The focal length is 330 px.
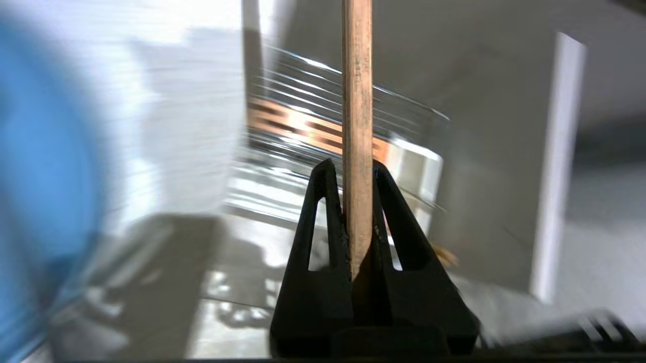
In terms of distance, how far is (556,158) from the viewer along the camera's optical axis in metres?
0.356

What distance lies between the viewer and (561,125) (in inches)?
14.28

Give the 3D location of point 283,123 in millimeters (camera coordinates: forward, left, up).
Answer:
(496, 61, 98)

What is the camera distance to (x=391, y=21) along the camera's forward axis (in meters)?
0.525

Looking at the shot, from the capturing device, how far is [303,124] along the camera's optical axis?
0.505 meters

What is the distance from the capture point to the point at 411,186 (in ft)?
1.812

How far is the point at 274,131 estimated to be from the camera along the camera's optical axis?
0.492 m

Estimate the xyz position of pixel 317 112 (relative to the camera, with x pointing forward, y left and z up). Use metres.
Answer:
(0.513, 0.009, 0.118)

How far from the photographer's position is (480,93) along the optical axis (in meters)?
0.518

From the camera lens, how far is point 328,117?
51.8 centimetres

